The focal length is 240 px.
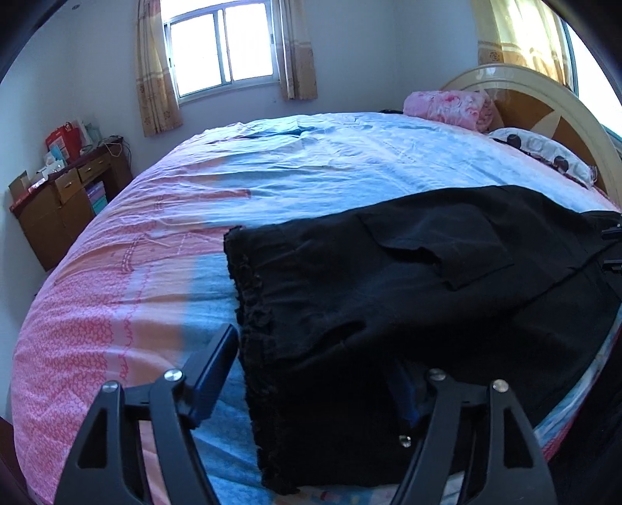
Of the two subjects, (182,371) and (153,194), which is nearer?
(182,371)

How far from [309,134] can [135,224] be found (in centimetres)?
52.2

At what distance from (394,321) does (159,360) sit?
14.6cm

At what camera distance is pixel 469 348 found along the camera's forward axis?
9.8 cm

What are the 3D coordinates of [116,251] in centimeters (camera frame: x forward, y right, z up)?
(21.0, -21.3, 1.7)

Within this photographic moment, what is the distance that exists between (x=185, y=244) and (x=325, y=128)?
640 millimetres

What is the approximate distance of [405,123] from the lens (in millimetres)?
852

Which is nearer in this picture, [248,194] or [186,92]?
[248,194]

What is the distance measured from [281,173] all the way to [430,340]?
337 millimetres

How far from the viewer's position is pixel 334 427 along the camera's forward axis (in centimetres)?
9.0

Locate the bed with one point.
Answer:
[272,167]

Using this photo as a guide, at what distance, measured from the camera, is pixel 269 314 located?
12.5cm

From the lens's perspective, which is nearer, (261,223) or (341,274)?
(341,274)

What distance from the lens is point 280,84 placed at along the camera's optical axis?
163.3cm

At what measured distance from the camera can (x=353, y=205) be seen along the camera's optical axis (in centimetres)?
26.6

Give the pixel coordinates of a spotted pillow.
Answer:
(544, 152)

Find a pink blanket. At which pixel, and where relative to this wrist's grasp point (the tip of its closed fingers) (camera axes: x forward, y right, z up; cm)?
(447,105), offset (81.0, 82.6, 95.2)

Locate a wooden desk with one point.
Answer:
(62, 202)

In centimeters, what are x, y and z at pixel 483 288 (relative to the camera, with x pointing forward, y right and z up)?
(9.8, 9.4, -1.2)

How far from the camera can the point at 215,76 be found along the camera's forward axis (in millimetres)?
1553

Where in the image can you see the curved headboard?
(544, 97)

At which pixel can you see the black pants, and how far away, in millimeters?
[389,280], 123 millimeters

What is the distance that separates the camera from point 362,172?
1.154 ft
